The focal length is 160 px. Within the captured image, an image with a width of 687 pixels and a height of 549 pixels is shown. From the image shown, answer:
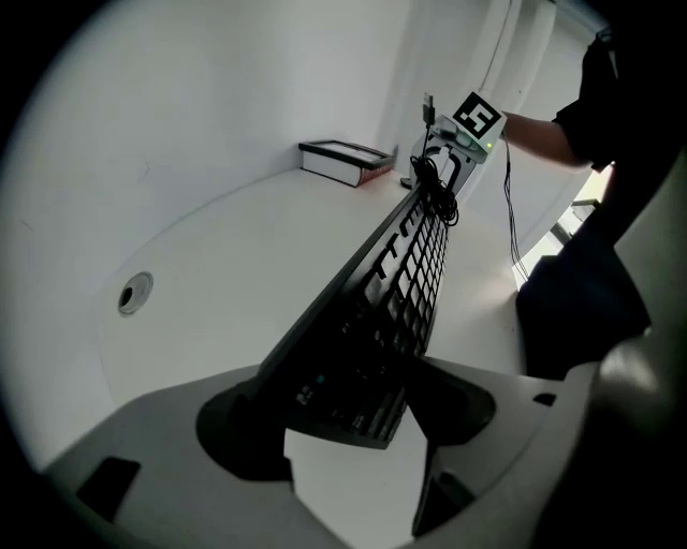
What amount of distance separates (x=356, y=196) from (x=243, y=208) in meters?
0.22

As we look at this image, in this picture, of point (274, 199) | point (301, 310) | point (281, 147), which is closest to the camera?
point (301, 310)

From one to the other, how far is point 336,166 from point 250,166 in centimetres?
18.7

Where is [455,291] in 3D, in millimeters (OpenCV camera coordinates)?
(161, 21, 208)

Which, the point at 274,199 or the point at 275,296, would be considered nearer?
the point at 275,296

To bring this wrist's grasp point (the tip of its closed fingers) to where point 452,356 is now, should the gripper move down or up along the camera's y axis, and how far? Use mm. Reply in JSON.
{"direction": "down", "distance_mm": 35}

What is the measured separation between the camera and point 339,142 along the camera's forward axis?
1.306 ft

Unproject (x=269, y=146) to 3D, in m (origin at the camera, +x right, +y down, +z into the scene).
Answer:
(-0.162, -0.282, 0.275)

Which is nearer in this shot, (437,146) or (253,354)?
(253,354)

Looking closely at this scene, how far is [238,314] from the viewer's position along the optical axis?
14.0 cm

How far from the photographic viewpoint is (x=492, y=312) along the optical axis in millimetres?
195

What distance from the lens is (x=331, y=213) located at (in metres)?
0.26

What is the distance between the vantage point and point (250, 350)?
0.12 m

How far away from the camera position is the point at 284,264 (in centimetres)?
18.5

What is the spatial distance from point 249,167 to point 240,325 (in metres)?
0.32

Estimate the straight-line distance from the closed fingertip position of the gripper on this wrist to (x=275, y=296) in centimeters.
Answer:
9.9

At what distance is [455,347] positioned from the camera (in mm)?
156

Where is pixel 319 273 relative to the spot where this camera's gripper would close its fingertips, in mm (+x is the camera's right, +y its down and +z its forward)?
(-37, -57, 75)

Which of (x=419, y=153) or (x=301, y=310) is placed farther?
(x=419, y=153)

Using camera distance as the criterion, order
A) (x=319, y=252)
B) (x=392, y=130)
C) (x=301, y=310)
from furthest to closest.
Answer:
1. (x=392, y=130)
2. (x=319, y=252)
3. (x=301, y=310)

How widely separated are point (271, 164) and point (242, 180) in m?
0.08

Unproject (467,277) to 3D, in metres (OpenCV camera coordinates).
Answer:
(0.204, 0.001, 0.232)

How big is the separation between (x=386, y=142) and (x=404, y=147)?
0.19m

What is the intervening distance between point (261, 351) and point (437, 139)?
1.243 ft

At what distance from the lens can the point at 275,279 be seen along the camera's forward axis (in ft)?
0.56

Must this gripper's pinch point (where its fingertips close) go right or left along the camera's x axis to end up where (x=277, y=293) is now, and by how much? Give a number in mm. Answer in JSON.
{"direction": "left", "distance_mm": 78}

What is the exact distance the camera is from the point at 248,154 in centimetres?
24.9
